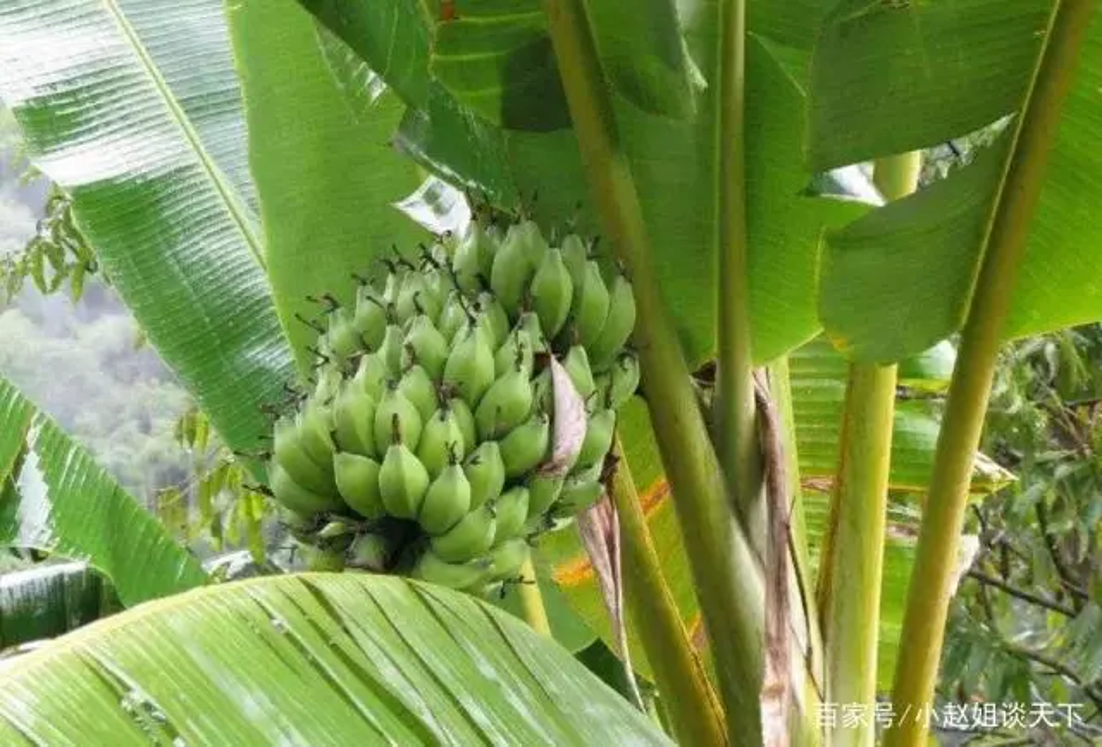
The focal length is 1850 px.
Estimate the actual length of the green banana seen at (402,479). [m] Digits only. 0.09
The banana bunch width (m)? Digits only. 0.31
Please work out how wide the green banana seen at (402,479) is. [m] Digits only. 0.04
